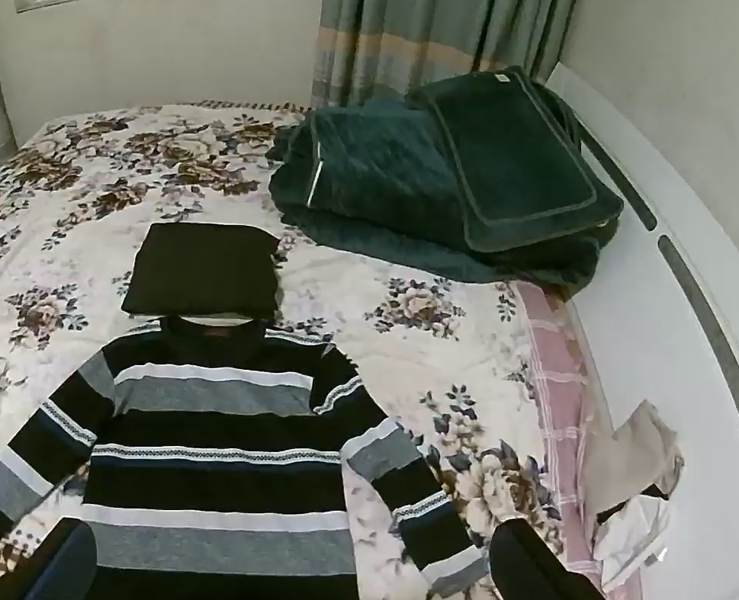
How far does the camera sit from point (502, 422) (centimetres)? It's about 88.0 centimetres away.
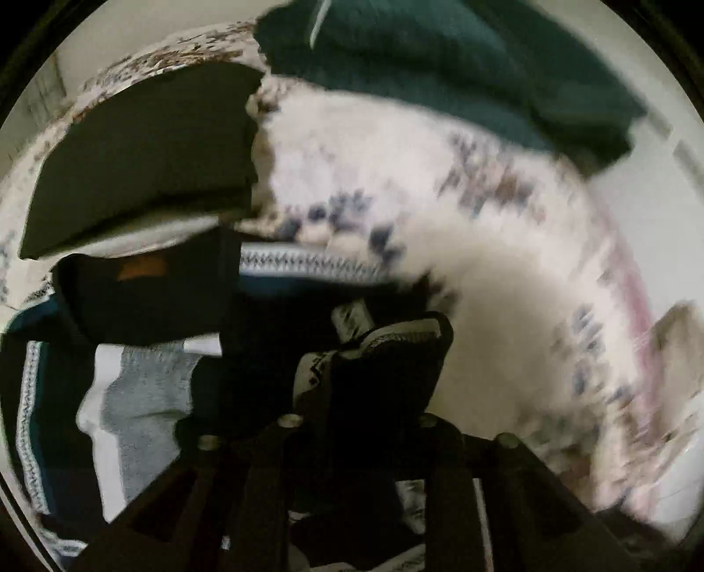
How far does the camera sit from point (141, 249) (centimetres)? It's about 16.5 centimetres away.
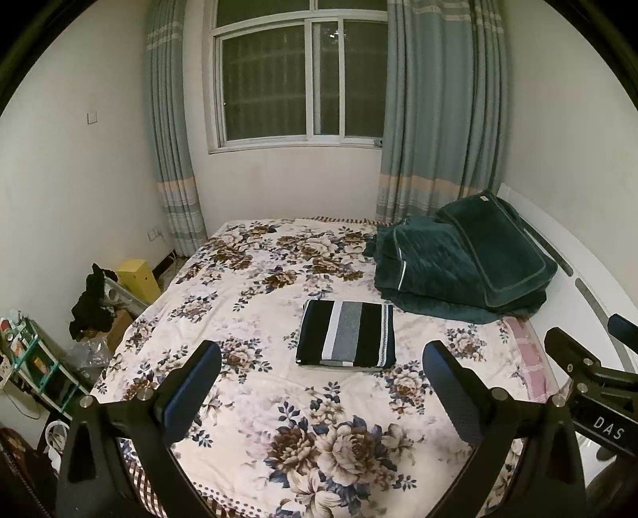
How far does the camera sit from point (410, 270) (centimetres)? It's about 94.3 centimetres away.
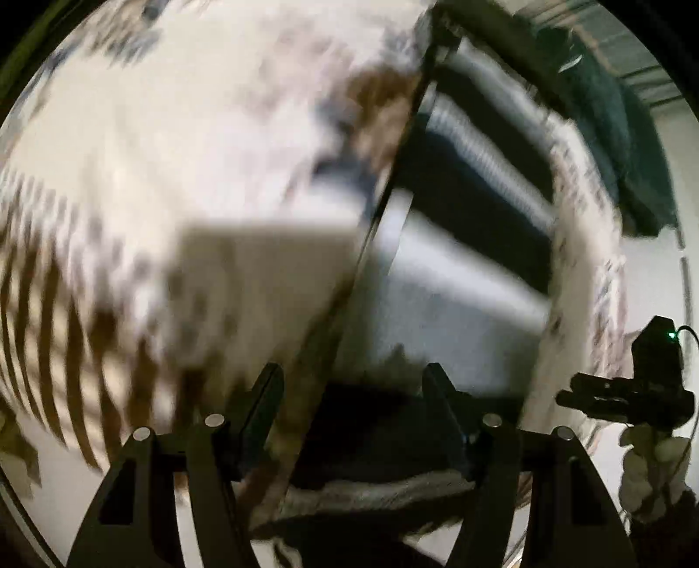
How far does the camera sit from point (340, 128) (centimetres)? It's about 16.5 centimetres away.
